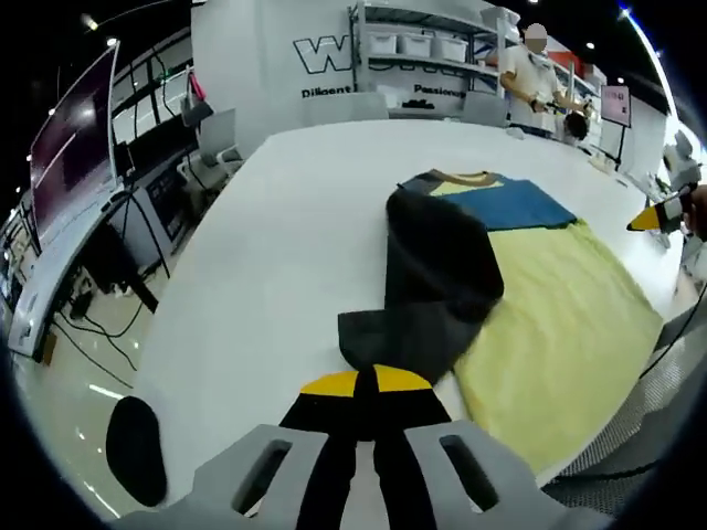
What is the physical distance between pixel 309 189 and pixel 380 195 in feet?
0.395

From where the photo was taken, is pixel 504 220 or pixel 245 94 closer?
pixel 504 220

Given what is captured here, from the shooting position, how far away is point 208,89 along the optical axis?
4.798 ft

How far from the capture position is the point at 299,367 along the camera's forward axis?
0.153 m

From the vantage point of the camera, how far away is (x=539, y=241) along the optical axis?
9.13 inches

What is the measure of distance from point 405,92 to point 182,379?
117.38 inches

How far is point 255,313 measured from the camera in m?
0.190

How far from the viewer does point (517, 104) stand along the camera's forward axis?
0.981 m

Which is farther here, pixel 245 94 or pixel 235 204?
pixel 245 94

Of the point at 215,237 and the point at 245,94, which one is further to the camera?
the point at 245,94

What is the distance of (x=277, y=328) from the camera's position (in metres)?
0.178

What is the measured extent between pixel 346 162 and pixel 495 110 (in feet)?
7.606

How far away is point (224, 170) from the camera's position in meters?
1.500

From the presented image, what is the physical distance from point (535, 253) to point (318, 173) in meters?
0.380

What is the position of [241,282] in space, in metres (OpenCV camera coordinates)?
(-0.121, 0.018, 0.219)

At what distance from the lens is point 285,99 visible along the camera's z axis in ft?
6.445

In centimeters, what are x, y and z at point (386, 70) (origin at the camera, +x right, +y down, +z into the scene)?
(30.2, -216.9, 193.2)

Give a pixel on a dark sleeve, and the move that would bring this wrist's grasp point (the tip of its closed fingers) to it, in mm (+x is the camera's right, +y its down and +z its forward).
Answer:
(436, 265), offset (65, -50, 57)
